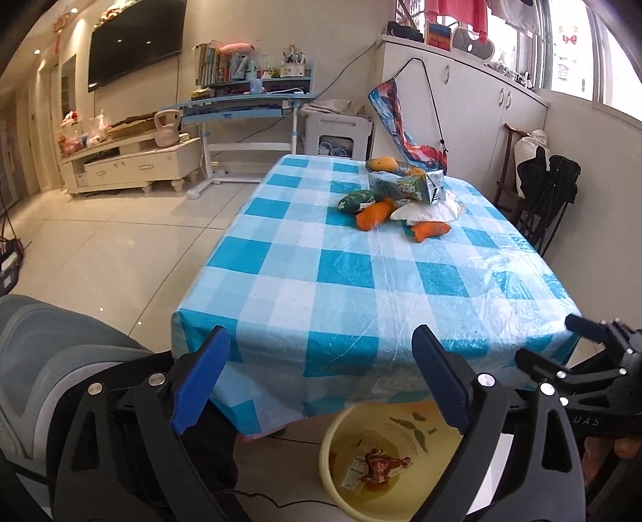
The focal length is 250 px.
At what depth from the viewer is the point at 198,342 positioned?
0.595 ft

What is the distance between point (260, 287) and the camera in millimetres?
212

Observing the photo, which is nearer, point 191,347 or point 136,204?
point 191,347

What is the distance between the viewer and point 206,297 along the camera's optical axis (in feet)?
0.637

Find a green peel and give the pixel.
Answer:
(355,201)

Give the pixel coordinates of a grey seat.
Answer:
(48, 361)

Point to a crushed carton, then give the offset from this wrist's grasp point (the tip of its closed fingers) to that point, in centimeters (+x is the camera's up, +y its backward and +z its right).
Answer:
(409, 187), offset (13.2, -17.0, 11.8)

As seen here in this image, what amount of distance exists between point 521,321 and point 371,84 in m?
1.494

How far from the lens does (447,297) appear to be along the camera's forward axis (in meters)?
0.220

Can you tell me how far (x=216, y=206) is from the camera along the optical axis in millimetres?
1239

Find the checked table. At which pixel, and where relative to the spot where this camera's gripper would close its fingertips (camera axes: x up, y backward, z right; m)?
[341,289], offset (0.010, -0.088, 0.020)

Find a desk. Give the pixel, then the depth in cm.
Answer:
(240, 105), 104.2 cm

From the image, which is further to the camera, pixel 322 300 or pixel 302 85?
pixel 302 85

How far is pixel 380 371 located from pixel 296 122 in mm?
1337

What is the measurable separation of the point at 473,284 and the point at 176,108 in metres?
1.569

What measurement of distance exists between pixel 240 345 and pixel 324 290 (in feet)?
0.280

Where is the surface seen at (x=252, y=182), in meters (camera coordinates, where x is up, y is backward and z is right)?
(0.501, -1.489, -0.427)

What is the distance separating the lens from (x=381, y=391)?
0.218 meters

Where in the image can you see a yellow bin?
(333, 474)

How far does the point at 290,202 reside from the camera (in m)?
0.355

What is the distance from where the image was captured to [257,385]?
0.216m

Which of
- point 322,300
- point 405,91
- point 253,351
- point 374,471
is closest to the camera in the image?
point 253,351

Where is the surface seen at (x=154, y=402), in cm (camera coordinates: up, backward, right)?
(-4.3, -5.4, -5.1)
